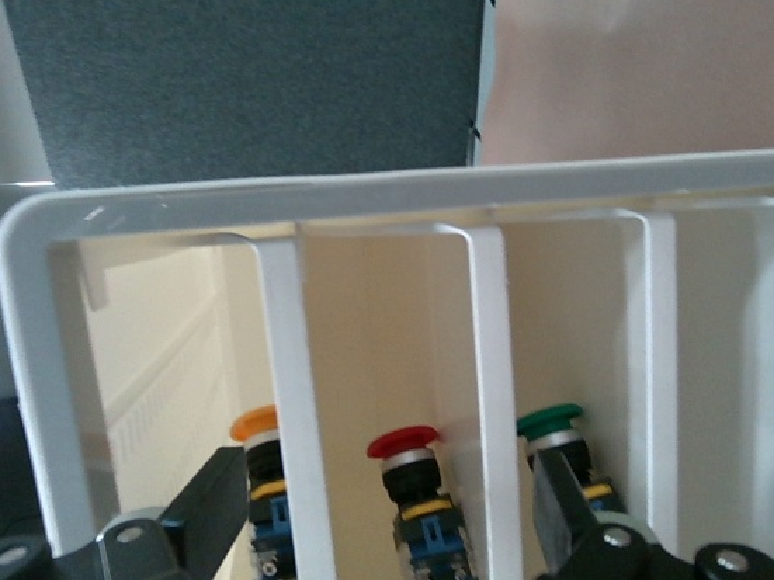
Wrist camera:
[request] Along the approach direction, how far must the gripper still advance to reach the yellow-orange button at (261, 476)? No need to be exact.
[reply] approximately 9 cm
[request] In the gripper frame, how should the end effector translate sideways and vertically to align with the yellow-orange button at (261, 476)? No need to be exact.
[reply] left 7 cm, down 4 cm
